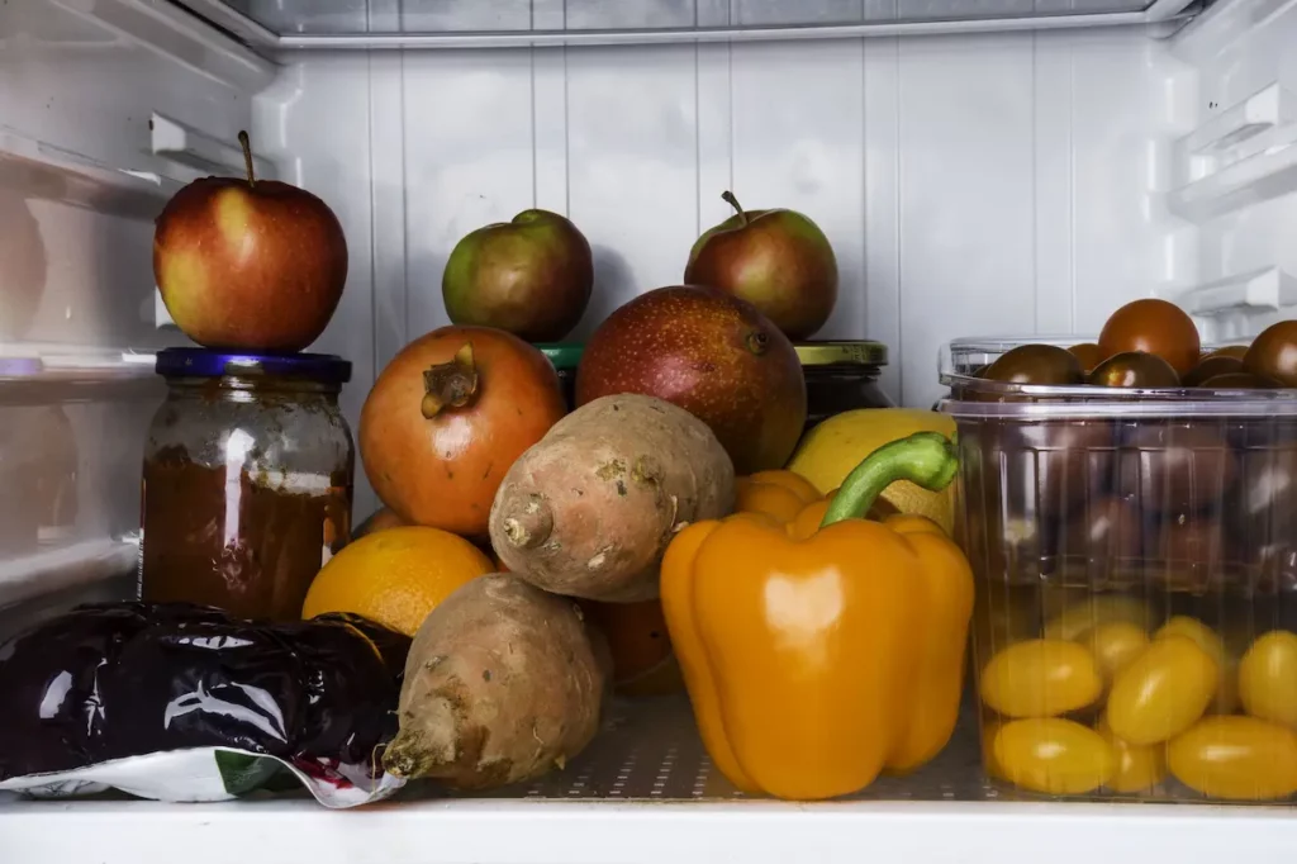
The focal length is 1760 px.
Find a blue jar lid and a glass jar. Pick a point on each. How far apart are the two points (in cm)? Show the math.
Blue jar lid: pixel (250, 366), depth ≈ 63.9 cm
Glass jar: pixel (246, 480), depth ≈ 64.5 cm
Gap in the image plane ≈ 4.2 cm
Depth gap = 64.5 - 63.9 = 0.6 cm
Straight-line distance = sqrt(gap in the image plane^2 + depth gap^2) = sqrt(4.2^2 + 0.6^2) = 4.2 cm
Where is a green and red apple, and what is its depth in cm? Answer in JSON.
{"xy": [250, 262], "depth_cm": 64.0}
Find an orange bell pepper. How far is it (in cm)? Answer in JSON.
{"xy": [825, 635], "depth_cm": 51.6}
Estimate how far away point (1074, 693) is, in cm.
52.7
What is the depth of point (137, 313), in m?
0.71
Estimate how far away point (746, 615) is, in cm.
52.3
